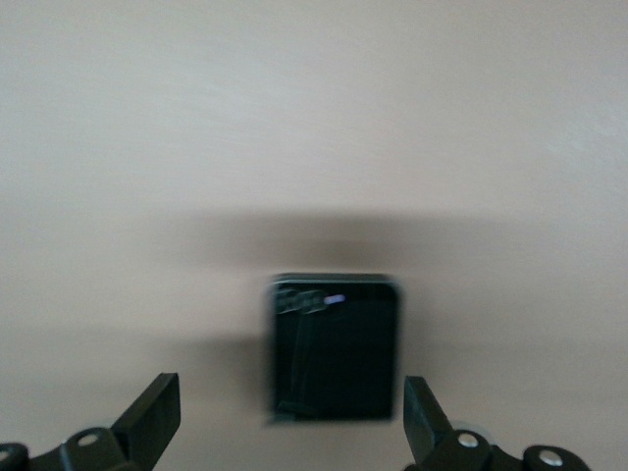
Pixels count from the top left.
Prompt: Along the viewing direction, how far away is point column 198, row 55?
(a) 8.8 cm
(b) 19.1 cm
(c) 13.0 cm
(d) 28.1 cm
Response: b

Prompt: Point column 474, row 383 further away than the squarish black phone at column 336, row 345?
(a) Yes
(b) No
Response: a

Prompt: Tell me the distance between the camera and point column 464, row 42.
(a) 10.4 cm
(b) 3.0 cm
(c) 19.5 cm
(d) 5.6 cm
Response: c

Prompt: Camera distance of point column 235, row 233?
(a) 20.9 cm
(b) 45.8 cm
(c) 100.5 cm
Response: a

Prompt: So how far away from us is point column 300, row 258 in this picture?
(a) 21.3 cm
(b) 13.8 cm
Response: a

